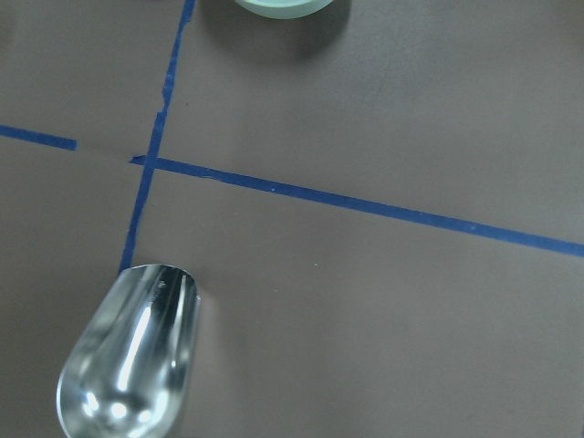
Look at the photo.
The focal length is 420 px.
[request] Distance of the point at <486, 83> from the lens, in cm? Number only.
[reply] 35.9
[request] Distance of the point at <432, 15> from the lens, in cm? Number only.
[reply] 36.7
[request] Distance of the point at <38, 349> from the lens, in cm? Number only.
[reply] 37.3
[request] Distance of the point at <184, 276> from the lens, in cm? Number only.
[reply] 36.3
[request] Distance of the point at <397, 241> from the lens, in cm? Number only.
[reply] 35.6
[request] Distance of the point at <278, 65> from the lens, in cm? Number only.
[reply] 37.4
